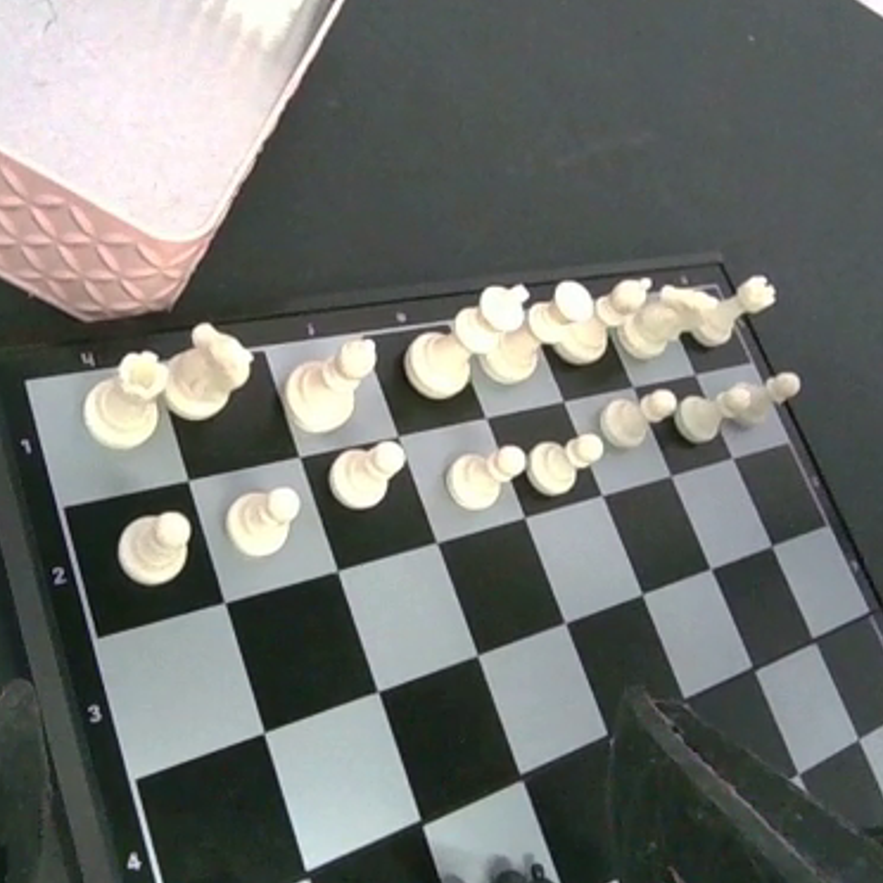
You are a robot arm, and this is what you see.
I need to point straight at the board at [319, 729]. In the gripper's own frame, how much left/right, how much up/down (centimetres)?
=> left by 0.4, down by 8.9
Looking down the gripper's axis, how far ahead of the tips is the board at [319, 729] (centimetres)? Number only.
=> 9.6
